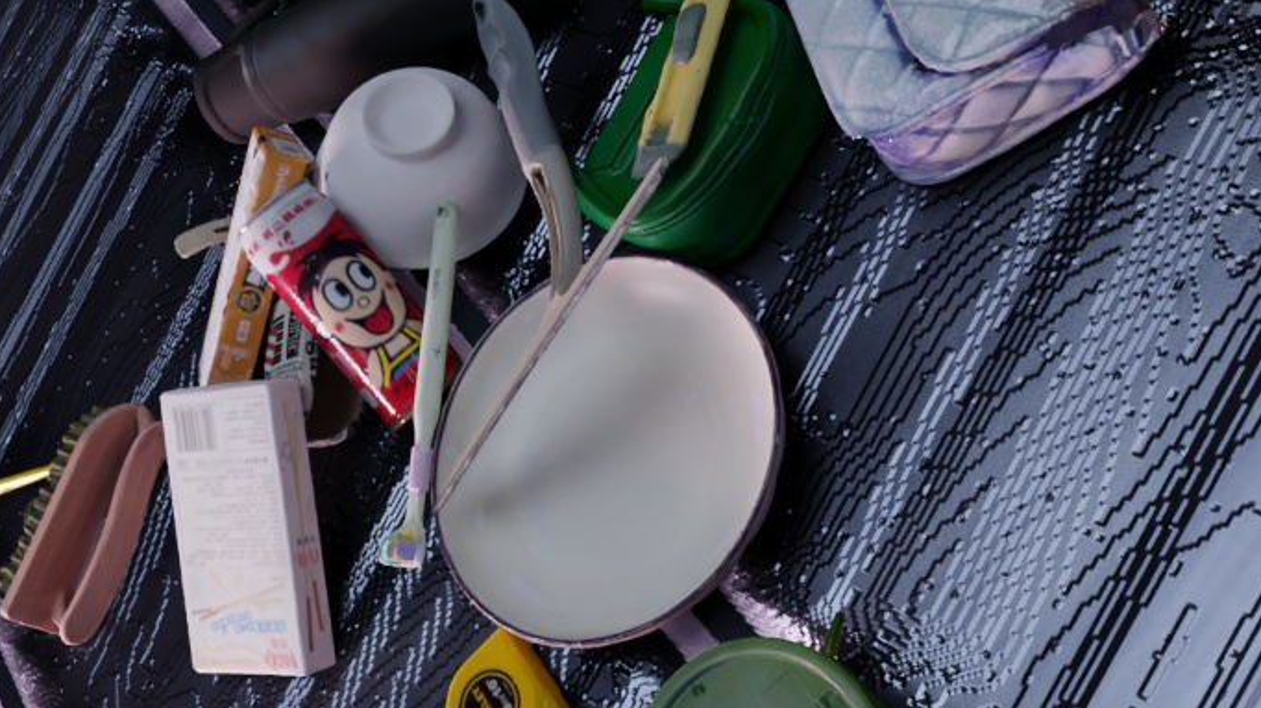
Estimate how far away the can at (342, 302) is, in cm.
89.0
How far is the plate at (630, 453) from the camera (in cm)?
80.8
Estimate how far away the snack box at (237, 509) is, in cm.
91.5
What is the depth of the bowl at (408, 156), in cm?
90.2
